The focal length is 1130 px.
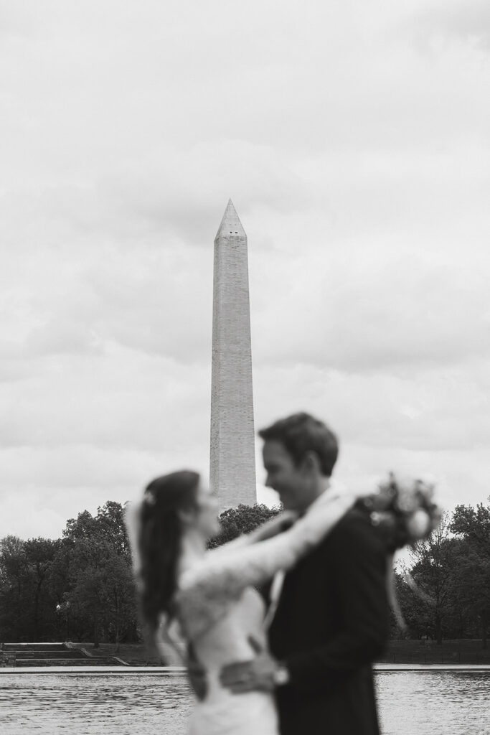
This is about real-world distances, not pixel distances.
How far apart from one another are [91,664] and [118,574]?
8.31m

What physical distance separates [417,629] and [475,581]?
19443mm

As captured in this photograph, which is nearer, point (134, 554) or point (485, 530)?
point (134, 554)

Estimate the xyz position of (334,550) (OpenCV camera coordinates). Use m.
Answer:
(0.29, 0.60, 3.70)

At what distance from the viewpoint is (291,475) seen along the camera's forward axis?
3955mm

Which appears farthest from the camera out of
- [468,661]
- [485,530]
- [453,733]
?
[485,530]

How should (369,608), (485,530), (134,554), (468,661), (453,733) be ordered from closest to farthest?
(369,608), (134,554), (453,733), (468,661), (485,530)

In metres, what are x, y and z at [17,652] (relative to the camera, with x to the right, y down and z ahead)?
(-11.94, 14.93, 59.28)

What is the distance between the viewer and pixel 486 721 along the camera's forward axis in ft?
63.2

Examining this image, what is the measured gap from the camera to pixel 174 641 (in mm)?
3986

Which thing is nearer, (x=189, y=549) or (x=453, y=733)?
(x=189, y=549)

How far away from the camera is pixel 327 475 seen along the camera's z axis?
3980 mm

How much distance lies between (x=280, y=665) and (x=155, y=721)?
684 inches

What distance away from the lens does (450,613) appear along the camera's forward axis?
5959 cm

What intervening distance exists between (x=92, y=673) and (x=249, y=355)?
1164 inches

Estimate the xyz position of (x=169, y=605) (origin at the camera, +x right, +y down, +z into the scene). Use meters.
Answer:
(-0.26, 0.81, 3.83)

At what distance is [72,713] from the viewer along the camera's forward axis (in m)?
22.1

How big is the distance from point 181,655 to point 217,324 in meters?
65.5

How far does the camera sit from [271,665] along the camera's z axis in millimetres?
3707

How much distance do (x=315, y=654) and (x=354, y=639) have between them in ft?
0.46

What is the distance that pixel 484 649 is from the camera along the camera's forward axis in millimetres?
56312

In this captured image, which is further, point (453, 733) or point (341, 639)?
point (453, 733)

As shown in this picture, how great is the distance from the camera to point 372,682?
394 cm
